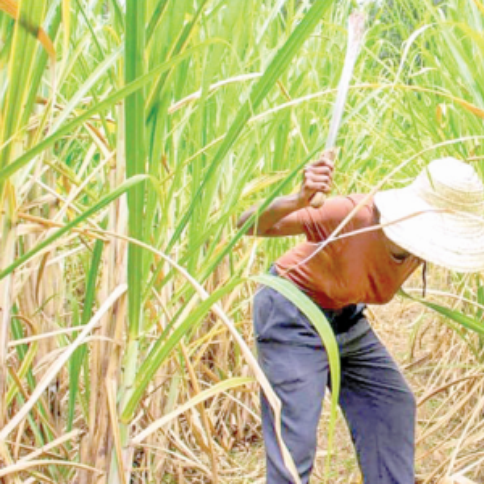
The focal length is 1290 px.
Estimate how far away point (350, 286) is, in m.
4.195
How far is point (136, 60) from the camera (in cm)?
262.6
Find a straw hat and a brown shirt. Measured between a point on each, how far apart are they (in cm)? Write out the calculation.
Straw hat: at (438, 225), depth ≈ 381.8 cm
Brown shirt: at (344, 257), depth ≈ 417.2 cm
Offset across the image ≈ 30.1 cm
Depth offset = 417.2 - 381.8 = 35.4 cm
Total distance = √(offset across the image² + depth offset²) = √(30.1² + 35.4²) = 46.5 cm
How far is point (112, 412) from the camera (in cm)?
289.0
